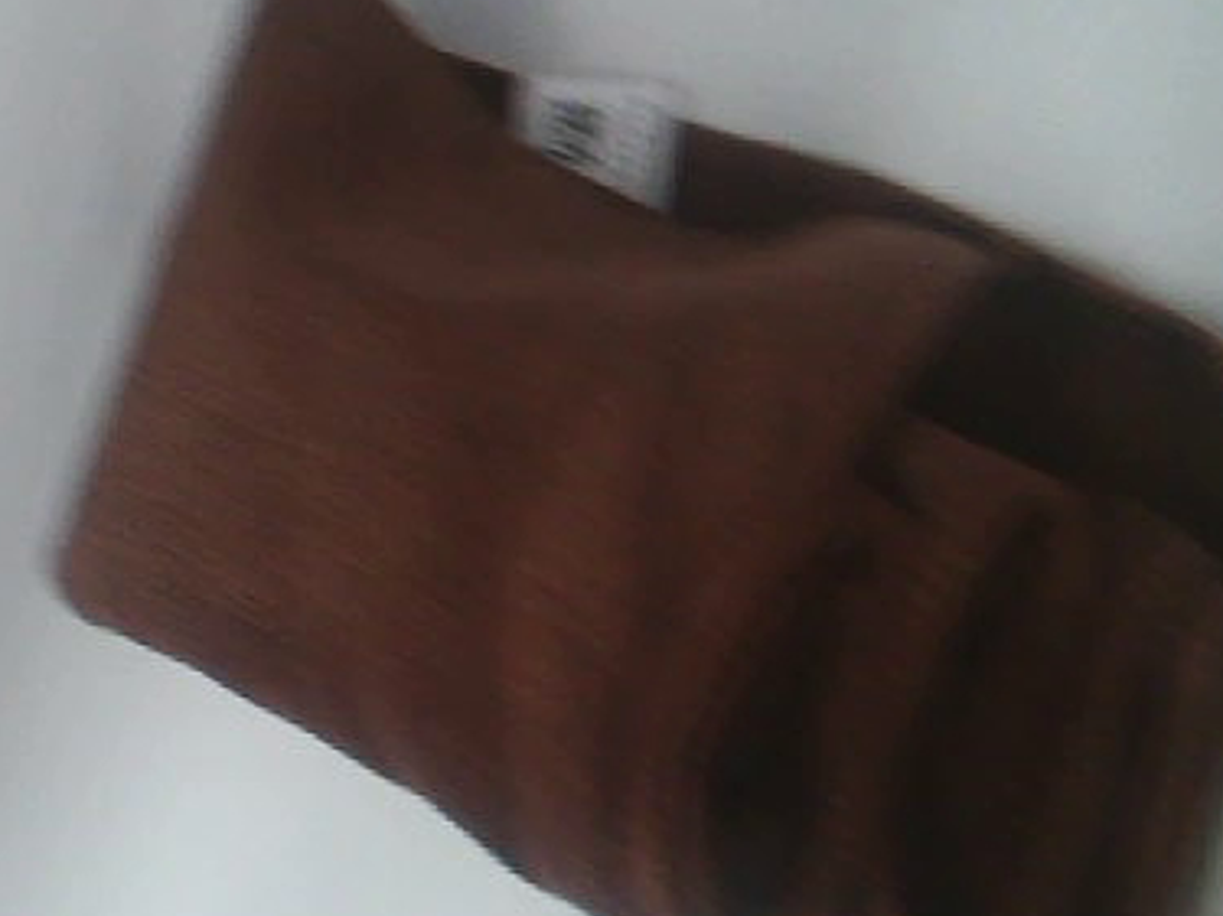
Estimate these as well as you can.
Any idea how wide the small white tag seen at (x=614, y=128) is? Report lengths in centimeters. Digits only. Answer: 1.6
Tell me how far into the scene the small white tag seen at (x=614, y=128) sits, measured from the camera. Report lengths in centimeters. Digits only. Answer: 25.8
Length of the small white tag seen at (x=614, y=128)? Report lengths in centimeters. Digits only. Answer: 2.6
